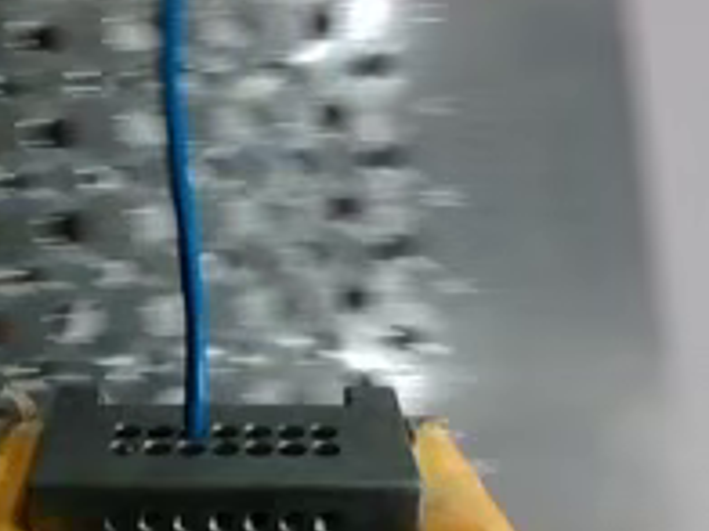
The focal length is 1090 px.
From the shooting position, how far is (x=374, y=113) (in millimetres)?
241

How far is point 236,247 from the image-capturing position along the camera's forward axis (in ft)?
0.758

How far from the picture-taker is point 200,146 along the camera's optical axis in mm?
230

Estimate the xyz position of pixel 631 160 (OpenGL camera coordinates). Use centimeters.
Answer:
(6.1, 2.3, -25.8)

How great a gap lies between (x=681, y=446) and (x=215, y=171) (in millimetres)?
123

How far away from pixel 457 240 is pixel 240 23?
6.7 cm

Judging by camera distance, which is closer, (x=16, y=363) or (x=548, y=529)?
(x=16, y=363)

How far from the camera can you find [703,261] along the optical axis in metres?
0.263

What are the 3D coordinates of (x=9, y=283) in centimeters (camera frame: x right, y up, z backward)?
(-7.1, -0.4, -21.7)

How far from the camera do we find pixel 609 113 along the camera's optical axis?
0.257 meters

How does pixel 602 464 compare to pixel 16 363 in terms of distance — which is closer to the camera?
pixel 16 363

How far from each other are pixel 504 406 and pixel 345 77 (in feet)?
0.263

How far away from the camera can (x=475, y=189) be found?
0.809 ft

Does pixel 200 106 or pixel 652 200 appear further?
pixel 652 200

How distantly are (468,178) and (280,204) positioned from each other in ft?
0.140

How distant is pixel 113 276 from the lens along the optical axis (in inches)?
8.78

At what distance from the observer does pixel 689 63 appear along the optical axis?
0.264 m
